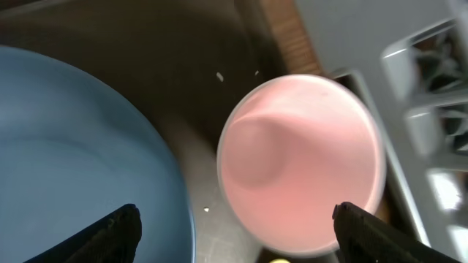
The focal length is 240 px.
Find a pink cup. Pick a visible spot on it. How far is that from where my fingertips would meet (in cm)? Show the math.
Where the fingertips would meet: at (233, 215), depth: about 9.5 cm
Pink cup: at (330, 154), depth: about 12.5 cm
Ahead = object depth - fingertip depth = 12.5 - 9.5 = 3.0 cm
Right of the fingertips: about 5.1 cm
Down from the fingertips: about -2.2 cm
Straight-line distance = sqrt(ahead^2 + right^2 + down^2) = sqrt(3.0^2 + 5.1^2 + (-2.2)^2) = 6.3 cm
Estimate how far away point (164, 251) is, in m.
0.146
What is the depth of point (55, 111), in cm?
14.8
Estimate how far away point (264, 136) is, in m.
0.168
